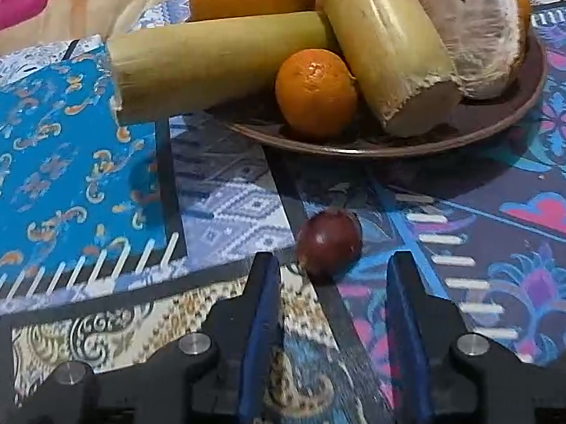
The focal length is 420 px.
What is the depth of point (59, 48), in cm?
33.2
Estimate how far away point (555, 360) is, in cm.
11.3
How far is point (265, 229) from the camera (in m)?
0.150
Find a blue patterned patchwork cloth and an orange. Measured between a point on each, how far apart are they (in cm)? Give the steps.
Blue patterned patchwork cloth: pixel (46, 234), depth: about 14.5 cm
Orange: pixel (317, 94), depth: about 14.4 cm
Difference in the image plane: about 12.7 cm
Depth difference = 14.5 - 14.4 = 0.1 cm
Total distance = sqrt(difference in the image plane^2 + depth difference^2) = sqrt(12.7^2 + 0.1^2) = 12.7 cm
